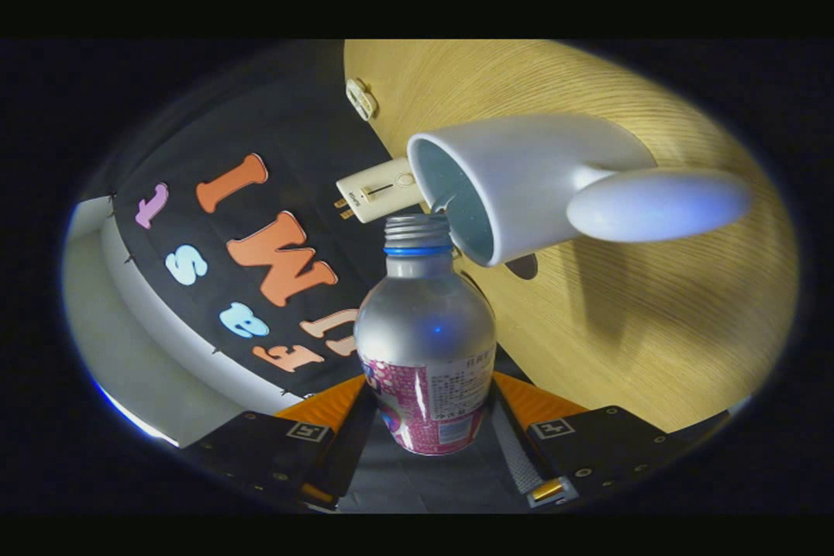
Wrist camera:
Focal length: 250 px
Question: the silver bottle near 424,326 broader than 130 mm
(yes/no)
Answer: No.

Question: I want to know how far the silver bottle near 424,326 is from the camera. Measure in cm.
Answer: 9

